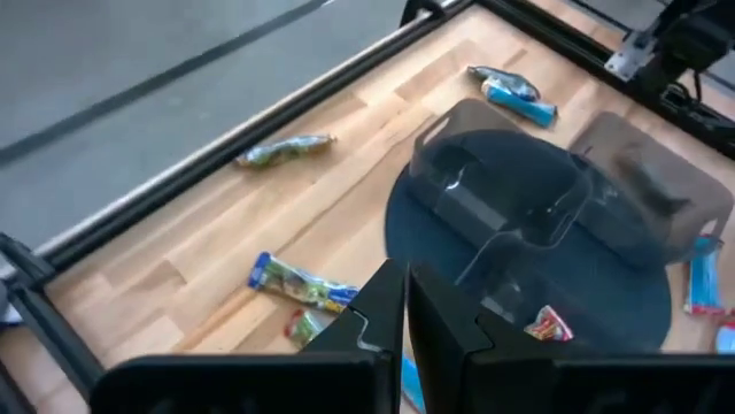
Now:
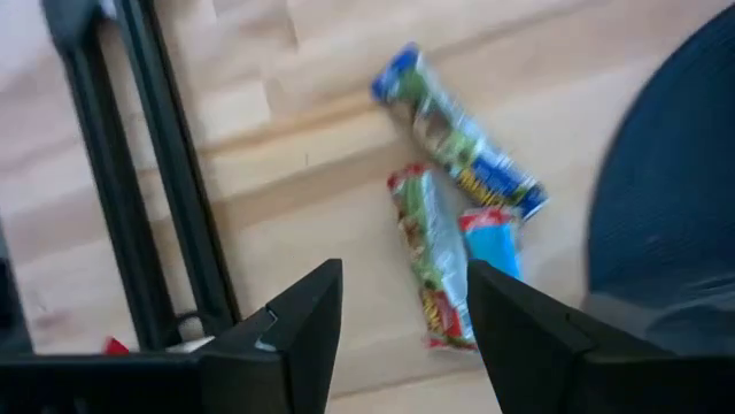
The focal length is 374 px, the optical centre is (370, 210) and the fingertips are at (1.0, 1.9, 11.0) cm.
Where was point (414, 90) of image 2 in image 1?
[276, 272]
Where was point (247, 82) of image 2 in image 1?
[154, 320]
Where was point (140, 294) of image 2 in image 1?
out of view
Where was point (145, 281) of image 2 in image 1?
out of view
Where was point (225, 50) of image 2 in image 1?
[129, 307]
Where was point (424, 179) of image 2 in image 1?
[307, 316]
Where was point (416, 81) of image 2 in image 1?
[275, 267]
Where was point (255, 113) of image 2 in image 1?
[169, 339]
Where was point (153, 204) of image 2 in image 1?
out of view
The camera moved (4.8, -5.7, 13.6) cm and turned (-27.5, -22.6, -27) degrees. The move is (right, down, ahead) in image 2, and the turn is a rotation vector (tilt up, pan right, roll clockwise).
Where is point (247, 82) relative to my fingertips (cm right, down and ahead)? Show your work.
In image 1: (154, 320)
Lens distortion: small
Corrected for the turn = (154, 320) rotated by (27.5, 22.6, 27) degrees = (333, 72)
Shift in x = 333 - 247 = 86 px
Pixels from centre = 333 - 370 = -37 px
Depth = (focal length * move right - pixels from centre * move ahead) / shift = (374 * 4.8 - (-37) * 13.6) / 86 = (1795.2 - (-503.2)) / 86 = 2298.4 / 86 = 26.7 cm
Right of the camera: about -8.9 cm
Down from the camera: about -9.3 cm
From the fingertips = (right, down, depth) - fingertips = (-8.9, -9.3, 26.7) - (1.0, 1.9, 11.0) = (-9.9, -11.2, 15.7) cm
Between the fingers? no
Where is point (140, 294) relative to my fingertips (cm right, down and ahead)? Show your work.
In image 1: out of view, so can't triangulate
Estimated depth: about 26.9 cm
Right of the camera: about -16.8 cm
Down from the camera: about 6.1 cm
From the fingertips = (right, down, depth) - fingertips = (-16.8, 6.1, 26.9) - (1.0, 1.9, 11.0) = (-17.8, 4.2, 15.9) cm
Between the fingers? no
